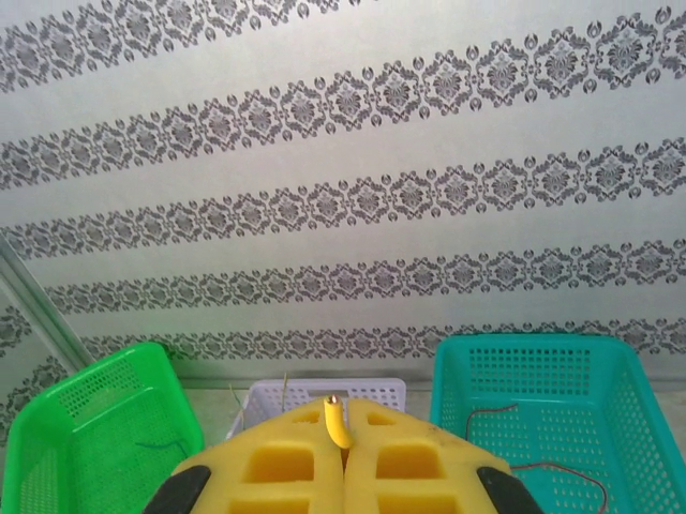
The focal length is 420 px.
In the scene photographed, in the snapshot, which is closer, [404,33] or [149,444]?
[404,33]

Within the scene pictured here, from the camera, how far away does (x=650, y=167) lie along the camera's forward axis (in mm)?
490

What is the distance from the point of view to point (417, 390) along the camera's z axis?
28.57 inches

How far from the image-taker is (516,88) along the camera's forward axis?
18.59 inches

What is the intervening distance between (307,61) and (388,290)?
34.7 centimetres

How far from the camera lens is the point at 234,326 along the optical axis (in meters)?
0.78

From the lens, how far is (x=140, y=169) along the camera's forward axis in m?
0.63

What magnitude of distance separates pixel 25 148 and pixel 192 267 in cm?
30.8

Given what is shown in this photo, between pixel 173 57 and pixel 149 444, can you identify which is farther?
pixel 149 444

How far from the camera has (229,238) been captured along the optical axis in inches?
26.30

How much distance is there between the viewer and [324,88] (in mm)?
513

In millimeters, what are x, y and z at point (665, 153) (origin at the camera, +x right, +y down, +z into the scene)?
(369, -124, 478)

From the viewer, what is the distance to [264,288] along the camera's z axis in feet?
2.33

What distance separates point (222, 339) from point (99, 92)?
1.501 feet

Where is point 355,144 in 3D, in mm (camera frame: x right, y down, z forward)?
(16, -152, 545)

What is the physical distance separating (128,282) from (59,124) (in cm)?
28.5

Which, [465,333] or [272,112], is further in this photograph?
[465,333]
